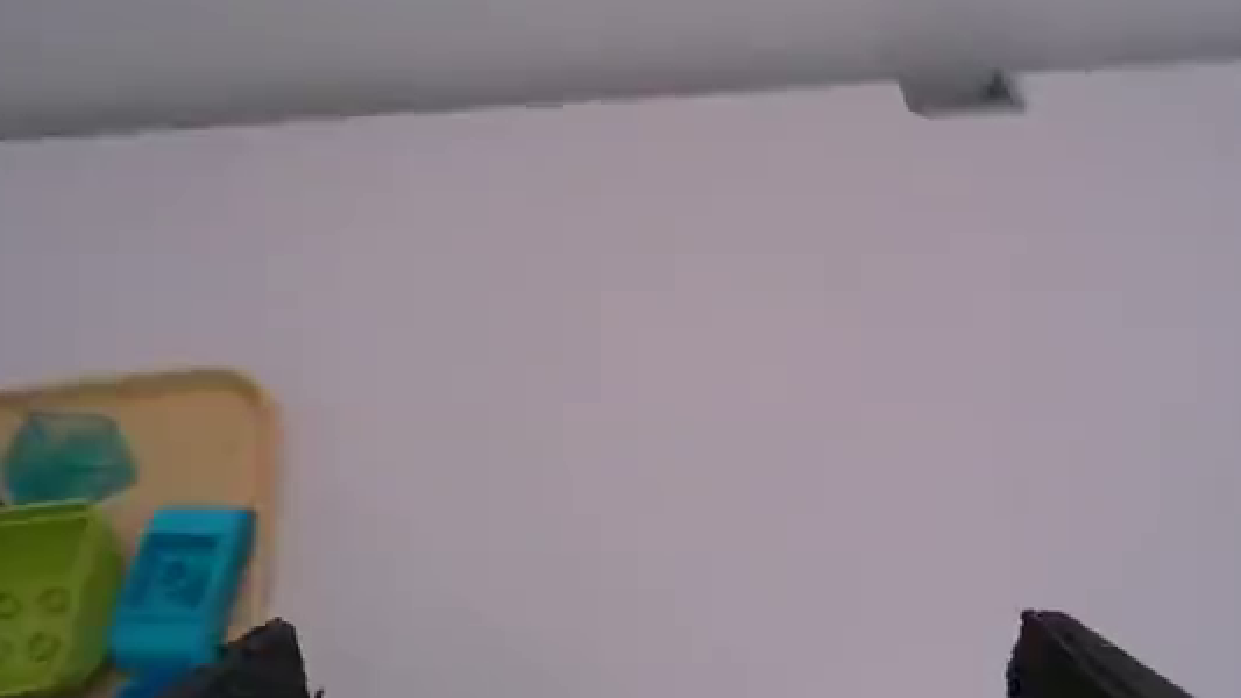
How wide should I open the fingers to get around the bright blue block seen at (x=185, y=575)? about 3.8 centimeters
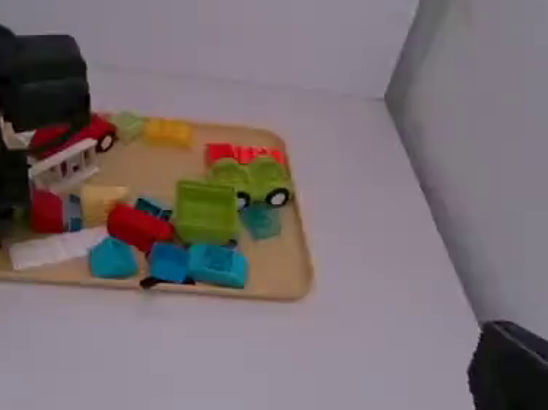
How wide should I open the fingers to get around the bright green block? about 6.6 centimeters
